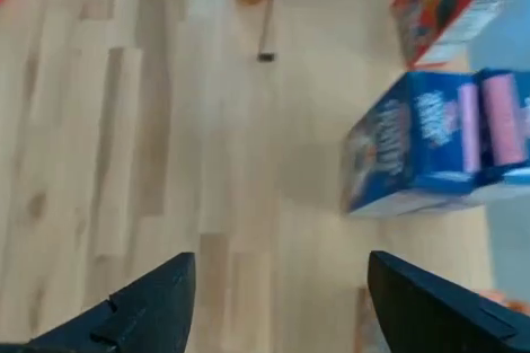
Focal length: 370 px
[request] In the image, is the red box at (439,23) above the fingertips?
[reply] Yes.
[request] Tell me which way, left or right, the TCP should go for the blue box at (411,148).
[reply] The answer is right.
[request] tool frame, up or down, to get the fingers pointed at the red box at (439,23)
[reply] You'd move up.
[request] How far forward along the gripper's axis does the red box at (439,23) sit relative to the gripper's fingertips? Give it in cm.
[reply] Around 24.2 cm forward.
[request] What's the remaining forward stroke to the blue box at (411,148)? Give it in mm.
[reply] Still 116 mm.
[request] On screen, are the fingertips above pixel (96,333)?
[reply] Yes.
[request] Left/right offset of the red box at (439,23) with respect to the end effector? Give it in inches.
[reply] Roughly 5.8 in to the right.
